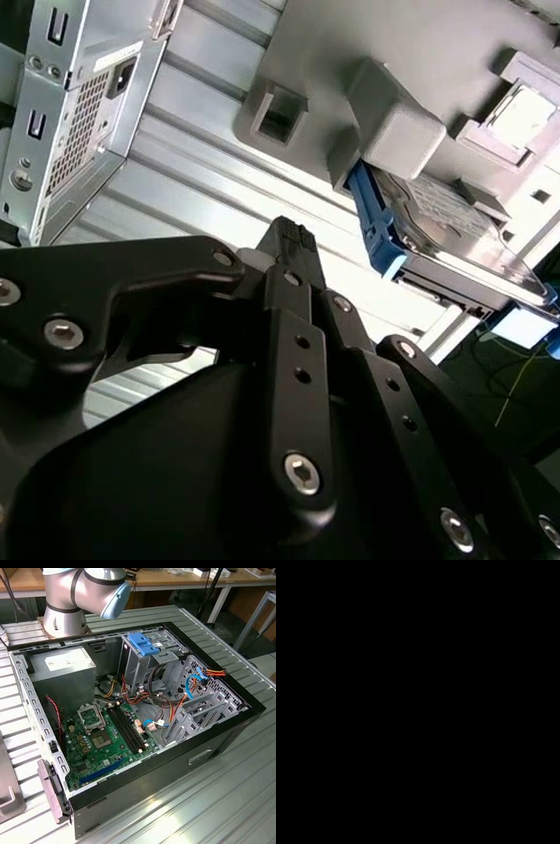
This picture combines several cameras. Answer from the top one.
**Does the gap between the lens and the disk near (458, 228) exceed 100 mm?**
yep

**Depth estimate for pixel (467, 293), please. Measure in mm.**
Its depth is about 236 mm.

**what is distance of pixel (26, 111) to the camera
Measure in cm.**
It's about 17.1 cm away.

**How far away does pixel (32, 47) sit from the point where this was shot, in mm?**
158 mm or so.

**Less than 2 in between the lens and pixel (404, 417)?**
nope

